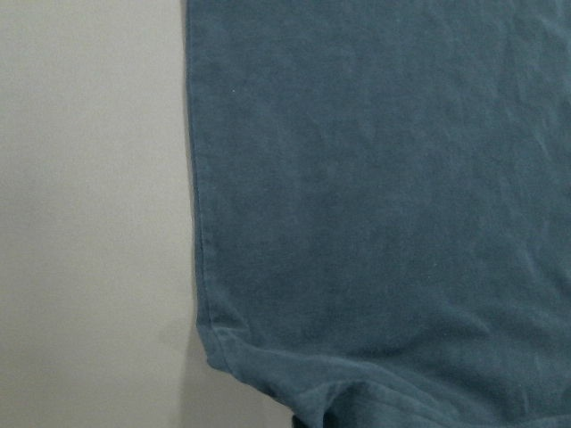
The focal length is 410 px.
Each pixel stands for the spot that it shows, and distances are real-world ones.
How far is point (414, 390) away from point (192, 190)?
0.14 metres

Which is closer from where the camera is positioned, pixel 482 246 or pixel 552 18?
pixel 482 246

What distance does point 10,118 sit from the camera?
0.19 metres

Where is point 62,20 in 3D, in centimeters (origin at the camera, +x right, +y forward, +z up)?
(-11.4, 21.0, 10.0)

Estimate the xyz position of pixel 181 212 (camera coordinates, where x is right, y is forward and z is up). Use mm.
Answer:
(-49, 197, 2)

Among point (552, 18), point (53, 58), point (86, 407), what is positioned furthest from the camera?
point (552, 18)

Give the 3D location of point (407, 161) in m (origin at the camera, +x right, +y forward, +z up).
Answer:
(0.065, 0.221, 0.029)

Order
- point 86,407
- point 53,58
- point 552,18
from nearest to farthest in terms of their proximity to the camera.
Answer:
1. point 86,407
2. point 53,58
3. point 552,18

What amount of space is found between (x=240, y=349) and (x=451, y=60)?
7.89 inches

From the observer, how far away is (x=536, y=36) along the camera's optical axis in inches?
10.18

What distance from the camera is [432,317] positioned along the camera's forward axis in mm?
202

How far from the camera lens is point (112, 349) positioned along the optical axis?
17.8 centimetres

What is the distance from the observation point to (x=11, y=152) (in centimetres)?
19.0

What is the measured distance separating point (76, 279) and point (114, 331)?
28 mm

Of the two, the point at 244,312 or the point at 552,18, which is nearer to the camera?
the point at 244,312

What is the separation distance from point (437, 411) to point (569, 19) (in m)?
0.26

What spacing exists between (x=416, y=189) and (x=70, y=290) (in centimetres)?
17.3

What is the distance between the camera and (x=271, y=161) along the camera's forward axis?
0.21 meters

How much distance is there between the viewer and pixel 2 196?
0.608 feet

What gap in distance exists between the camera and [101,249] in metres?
0.19

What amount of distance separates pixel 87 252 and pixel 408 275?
15.1 centimetres

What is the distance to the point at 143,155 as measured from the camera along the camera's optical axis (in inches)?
7.87
